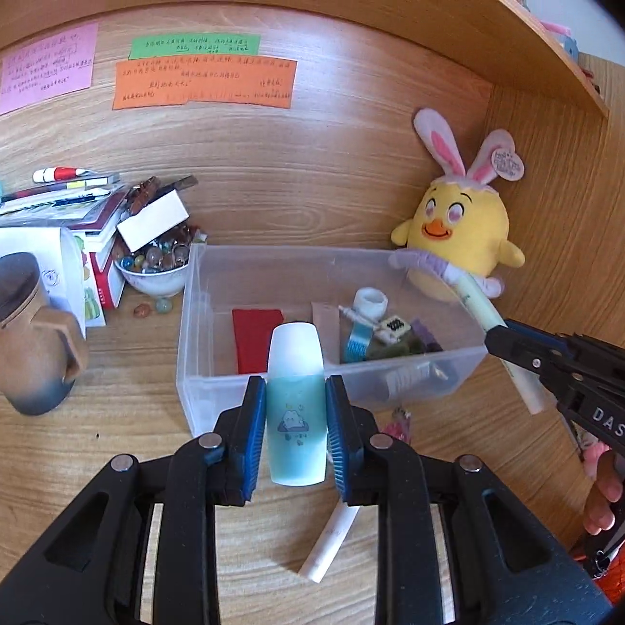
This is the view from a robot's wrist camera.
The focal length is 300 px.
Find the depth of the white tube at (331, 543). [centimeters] Roughly 14.3cm from the viewpoint.
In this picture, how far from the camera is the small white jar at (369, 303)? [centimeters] I'd estimate 32.2cm.
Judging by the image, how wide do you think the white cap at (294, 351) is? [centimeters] 2.3cm or so.
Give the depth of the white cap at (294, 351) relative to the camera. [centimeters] It's about 12.6cm away.
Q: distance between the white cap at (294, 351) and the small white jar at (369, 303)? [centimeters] Estimated: 21.3cm.
